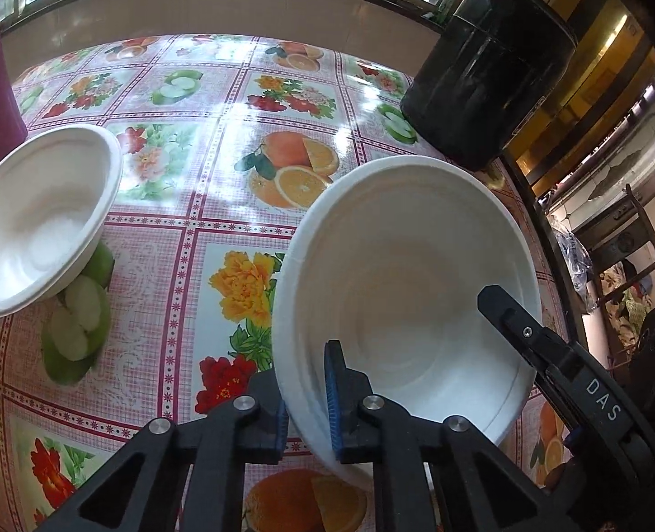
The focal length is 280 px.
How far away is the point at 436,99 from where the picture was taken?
26.4 cm

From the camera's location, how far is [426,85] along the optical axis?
0.874ft

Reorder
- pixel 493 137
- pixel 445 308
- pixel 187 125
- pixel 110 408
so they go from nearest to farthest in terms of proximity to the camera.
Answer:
pixel 110 408 < pixel 445 308 < pixel 187 125 < pixel 493 137

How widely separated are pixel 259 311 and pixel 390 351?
0.076 meters

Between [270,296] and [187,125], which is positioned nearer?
[270,296]

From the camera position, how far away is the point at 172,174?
0.165 metres

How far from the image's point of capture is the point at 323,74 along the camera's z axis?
305mm

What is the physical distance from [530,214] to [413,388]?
34.0cm

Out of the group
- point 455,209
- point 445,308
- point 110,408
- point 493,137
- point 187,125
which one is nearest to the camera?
point 110,408

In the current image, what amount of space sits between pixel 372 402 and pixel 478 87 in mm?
316

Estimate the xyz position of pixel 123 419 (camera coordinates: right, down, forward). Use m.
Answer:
(-0.097, 0.074, 0.092)

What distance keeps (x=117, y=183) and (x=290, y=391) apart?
12.1cm

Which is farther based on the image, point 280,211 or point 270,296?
point 280,211

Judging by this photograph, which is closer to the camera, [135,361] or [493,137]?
[135,361]

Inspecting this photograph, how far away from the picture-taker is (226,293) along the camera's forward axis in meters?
0.141

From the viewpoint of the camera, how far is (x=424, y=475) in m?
0.048

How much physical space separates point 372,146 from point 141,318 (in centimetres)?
23.7

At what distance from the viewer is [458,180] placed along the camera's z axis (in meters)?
0.131

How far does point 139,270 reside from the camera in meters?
0.129

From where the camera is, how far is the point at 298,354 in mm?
83

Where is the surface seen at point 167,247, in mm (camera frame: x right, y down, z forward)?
(-91, -12, 141)

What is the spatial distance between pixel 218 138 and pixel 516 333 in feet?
0.784

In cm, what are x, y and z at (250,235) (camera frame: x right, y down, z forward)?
(-4.6, -1.8, 16.2)
